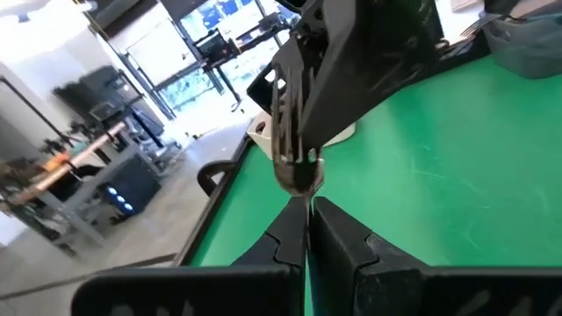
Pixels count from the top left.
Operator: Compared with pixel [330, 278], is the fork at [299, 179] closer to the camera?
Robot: no
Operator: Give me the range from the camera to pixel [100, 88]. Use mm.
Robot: 3608 mm
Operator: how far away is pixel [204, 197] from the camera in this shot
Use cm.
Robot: 263.8 cm
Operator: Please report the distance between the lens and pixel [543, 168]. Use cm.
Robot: 27.4 cm
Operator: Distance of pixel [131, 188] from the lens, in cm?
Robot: 314.9 cm
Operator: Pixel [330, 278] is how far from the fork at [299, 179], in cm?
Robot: 4.3 cm
